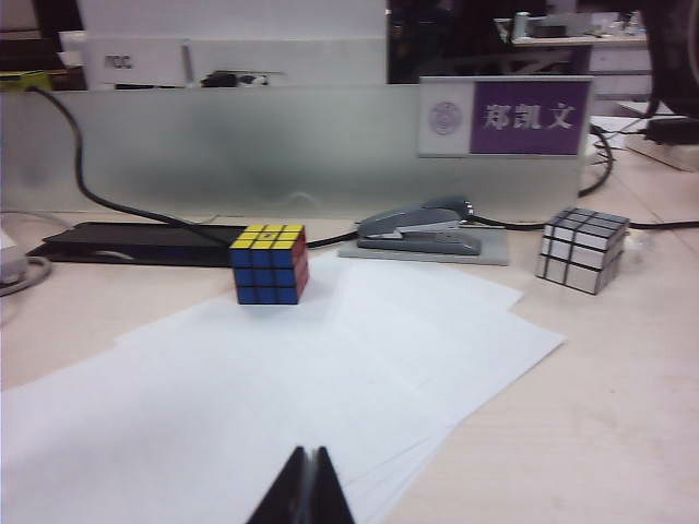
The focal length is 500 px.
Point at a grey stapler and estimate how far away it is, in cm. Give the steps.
Pixel: (423, 228)
Edges: (358, 225), (460, 225)
Span in pixels = 460 - 358 = 102 px
Physical span ≈ 10.9 cm
Depth = focal length * physical span / span in pixels = 500 * 10.9 / 102 = 53.4 cm
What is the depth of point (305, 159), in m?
0.630
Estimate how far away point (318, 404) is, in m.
0.340
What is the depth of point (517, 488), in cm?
27.5
